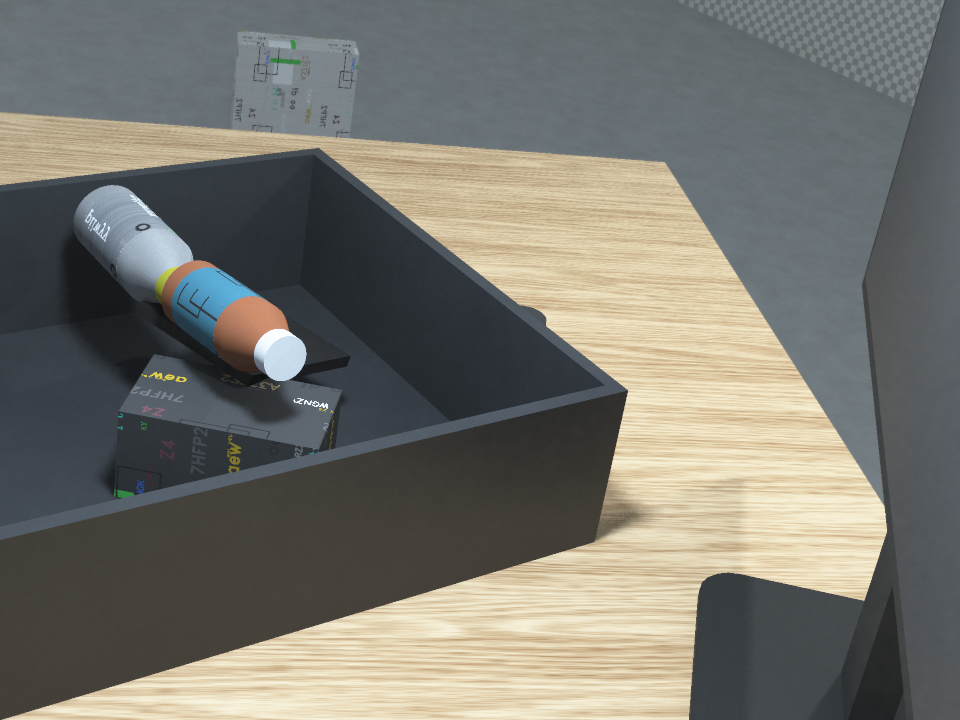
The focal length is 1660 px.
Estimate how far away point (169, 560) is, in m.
0.91
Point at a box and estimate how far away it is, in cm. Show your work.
Location: (214, 425)
Opposite edges: (118, 425), (336, 435)
Span in pixels = sqrt((336 - 118)^2 + (435 - 425)^2) = 218 px
Real span ≈ 14.0 cm
Depth = focal length * real span / span in pixels = 1660 * 14.0 / 218 = 106.6 cm
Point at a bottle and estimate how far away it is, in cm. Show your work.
Location: (232, 321)
Opposite edges: (213, 352), (255, 294)
Span in pixels = sqrt((255 - 213)^2 + (352 - 294)^2) = 72 px
Real span ≈ 4.6 cm
Depth = focal length * real span / span in pixels = 1660 * 4.6 / 72 = 106.1 cm
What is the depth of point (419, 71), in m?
4.40
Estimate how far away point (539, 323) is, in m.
1.13
